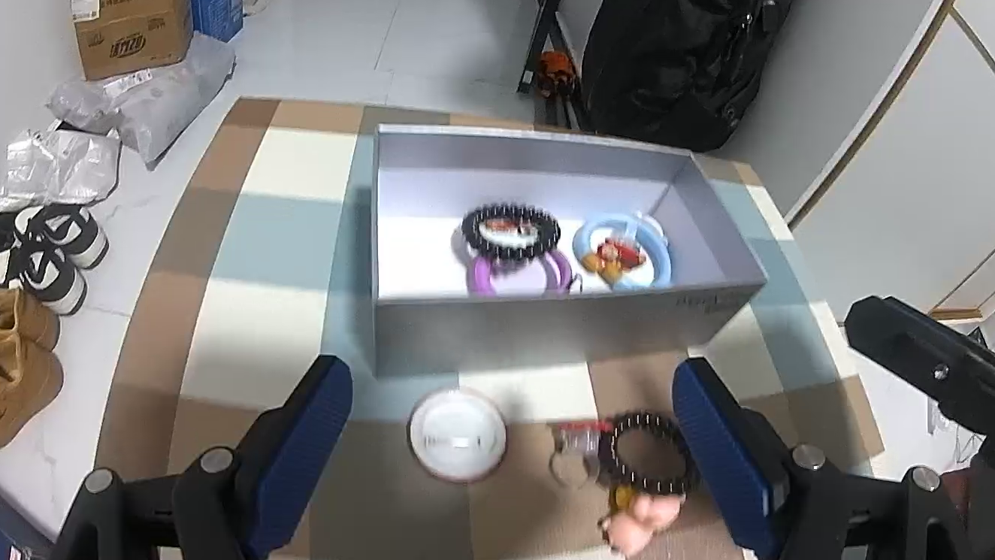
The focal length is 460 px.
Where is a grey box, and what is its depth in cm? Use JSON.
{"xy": [433, 175], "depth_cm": 23.5}
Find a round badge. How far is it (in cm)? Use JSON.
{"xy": [458, 429], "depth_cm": 18.5}
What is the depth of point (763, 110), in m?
0.51
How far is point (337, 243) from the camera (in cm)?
23.5
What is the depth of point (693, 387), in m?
0.10
